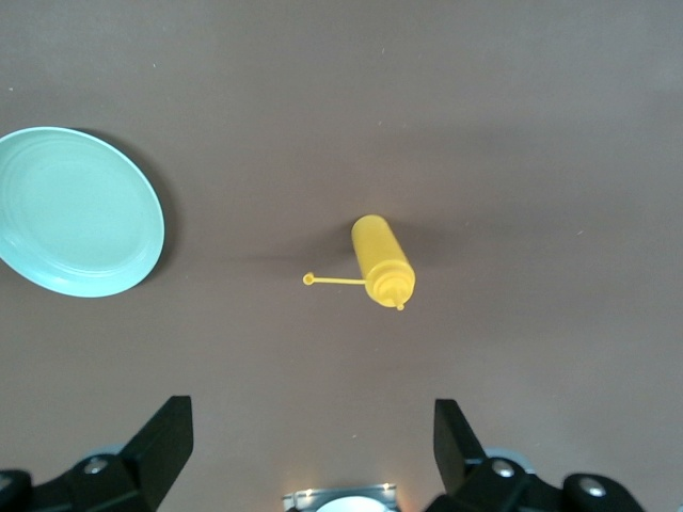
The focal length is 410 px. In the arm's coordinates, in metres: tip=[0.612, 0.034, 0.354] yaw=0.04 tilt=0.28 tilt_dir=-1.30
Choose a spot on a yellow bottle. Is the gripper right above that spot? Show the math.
Yellow bottle: pixel (387, 272)
Where the gripper would land: (312, 196)
Offset right in the image ≈ 0.067 m
Offset up in the image ≈ -0.037 m
Image right, in the arm's axes = (cos(yaw), sin(yaw)) = (cos(0.04), sin(0.04)) = (0.999, 0.040)
Image up, in the arm's axes = (-sin(yaw), cos(yaw)) = (-0.040, 0.999)
Move = offset right × image right + offset up × image up = 0.067 × (0.999, 0.040) + (-0.037) × (-0.040, 0.999) = (0.068, -0.034) m
New position = tip + move = (0.612, 0.034) + (0.068, -0.034) = (0.680, 0.000) m
Distance to move = √(0.068² + (-0.034)²) = 0.076 m
Lined up (within 0.02 m)? 0.076 ≥ 0.02, so no
